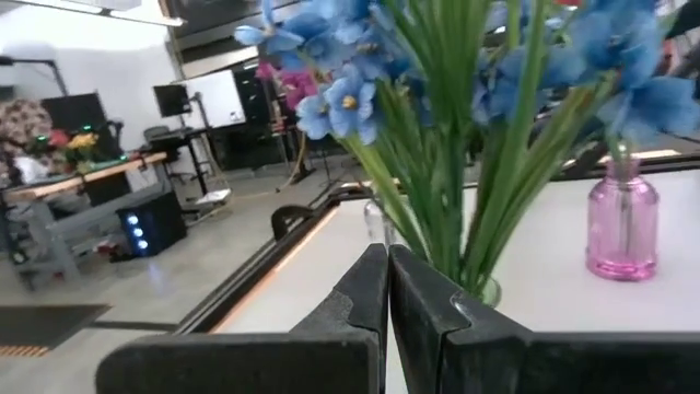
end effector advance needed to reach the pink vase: 25.8 cm
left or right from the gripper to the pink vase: right
